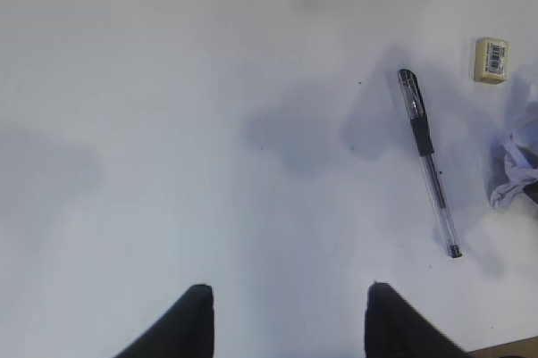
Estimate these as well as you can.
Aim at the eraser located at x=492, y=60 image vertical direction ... Up.
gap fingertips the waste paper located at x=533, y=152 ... 29.6 cm.
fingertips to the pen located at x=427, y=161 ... 25.8 cm.
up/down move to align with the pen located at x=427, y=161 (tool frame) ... Down by 2.3 cm.
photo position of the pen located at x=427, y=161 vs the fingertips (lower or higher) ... Higher.
